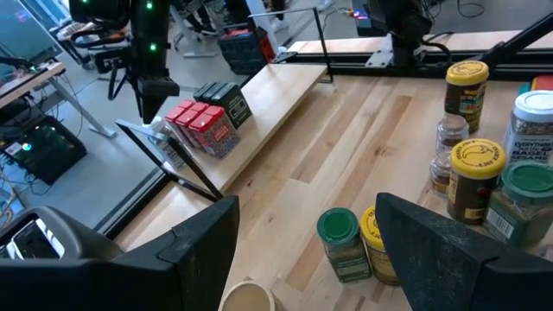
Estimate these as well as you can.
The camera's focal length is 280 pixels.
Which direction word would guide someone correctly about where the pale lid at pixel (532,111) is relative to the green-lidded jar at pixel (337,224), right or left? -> right
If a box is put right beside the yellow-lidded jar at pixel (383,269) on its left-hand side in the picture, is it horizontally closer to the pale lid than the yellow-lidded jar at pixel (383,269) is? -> no
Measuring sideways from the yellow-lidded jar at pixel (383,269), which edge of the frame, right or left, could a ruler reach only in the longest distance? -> left
